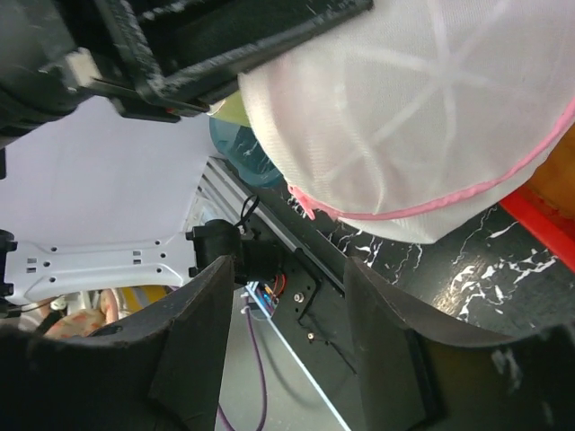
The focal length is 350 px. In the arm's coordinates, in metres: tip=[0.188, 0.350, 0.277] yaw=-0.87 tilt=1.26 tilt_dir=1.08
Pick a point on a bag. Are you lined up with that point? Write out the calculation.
Bag: at (413, 117)
Going straight down, the gripper lands at: (510, 279)
Error right in the picture: about 0.047 m, ignoring height (the point only appears left of the landing spot because of the viewpoint)
Error up in the picture: about 0.060 m
Picture right, in the arm's axes = (cos(yaw), sin(yaw)) = (cos(-0.87), sin(-0.87)) = (0.645, -0.764)
Picture up, in the arm's axes = (-sin(yaw), cos(yaw)) = (0.764, 0.645)
Move = error right * picture right + error up * picture up = 0.047 * (0.645, -0.764) + 0.060 * (0.764, 0.645) = (0.076, 0.003) m
Target = tip + move = (0.188, 0.350) + (0.076, 0.003) = (0.264, 0.353) m
Length of the move = sqrt(0.076^2 + 0.003^2) = 0.076 m
Lined up (within 0.02 m)? 0.076 >= 0.02, so no
